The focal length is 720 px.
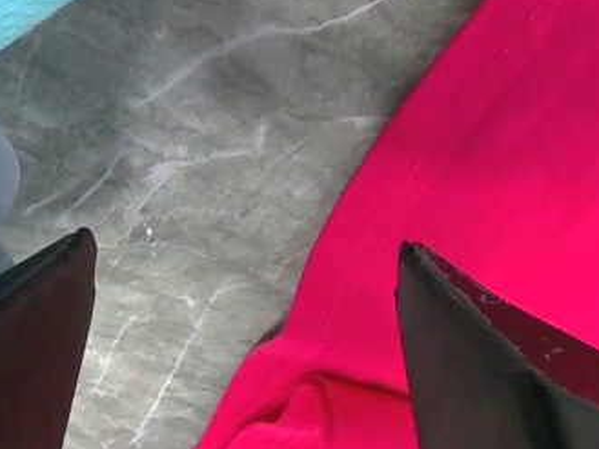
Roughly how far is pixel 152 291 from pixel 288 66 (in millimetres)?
93

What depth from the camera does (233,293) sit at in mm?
237

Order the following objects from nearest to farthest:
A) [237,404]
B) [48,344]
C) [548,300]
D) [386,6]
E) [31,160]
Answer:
[48,344], [386,6], [31,160], [548,300], [237,404]

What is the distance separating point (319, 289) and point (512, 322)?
12.8 centimetres

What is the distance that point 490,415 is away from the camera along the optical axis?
0.09 meters

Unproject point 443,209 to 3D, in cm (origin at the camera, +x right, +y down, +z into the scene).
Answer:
(4.2, -0.5, 21.2)

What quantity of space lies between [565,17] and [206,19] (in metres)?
0.09

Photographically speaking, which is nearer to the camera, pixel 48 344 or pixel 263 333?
pixel 48 344

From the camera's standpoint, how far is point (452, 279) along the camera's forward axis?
4.76 inches

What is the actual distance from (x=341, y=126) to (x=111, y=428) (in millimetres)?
159

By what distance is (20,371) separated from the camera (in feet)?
0.36

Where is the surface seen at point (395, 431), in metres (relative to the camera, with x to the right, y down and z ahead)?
(0.034, 0.073, 0.260)

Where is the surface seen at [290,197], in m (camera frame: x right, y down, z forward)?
(-0.003, -0.008, 0.213)

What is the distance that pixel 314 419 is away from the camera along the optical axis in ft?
0.84

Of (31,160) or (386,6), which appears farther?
(31,160)

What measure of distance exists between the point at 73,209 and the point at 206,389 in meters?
0.09

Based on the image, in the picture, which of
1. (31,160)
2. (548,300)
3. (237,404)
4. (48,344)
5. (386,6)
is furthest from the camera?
(237,404)

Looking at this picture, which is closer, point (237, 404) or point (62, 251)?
point (62, 251)

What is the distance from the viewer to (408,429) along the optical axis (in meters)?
0.26

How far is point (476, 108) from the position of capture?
0.19 m

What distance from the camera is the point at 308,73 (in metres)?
0.19

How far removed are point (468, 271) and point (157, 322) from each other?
10.5 centimetres

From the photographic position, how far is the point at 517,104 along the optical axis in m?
0.19
